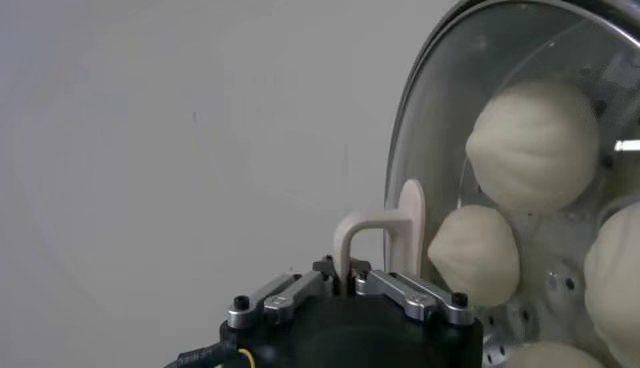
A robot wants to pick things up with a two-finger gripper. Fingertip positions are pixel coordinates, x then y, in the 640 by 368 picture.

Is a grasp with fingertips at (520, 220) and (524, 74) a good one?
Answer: Yes

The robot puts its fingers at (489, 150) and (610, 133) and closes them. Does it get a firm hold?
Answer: Yes

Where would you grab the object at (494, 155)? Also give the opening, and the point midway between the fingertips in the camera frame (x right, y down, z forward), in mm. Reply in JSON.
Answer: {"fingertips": [[528, 69], [531, 225]], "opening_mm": 90, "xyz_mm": [119, -22, 187]}

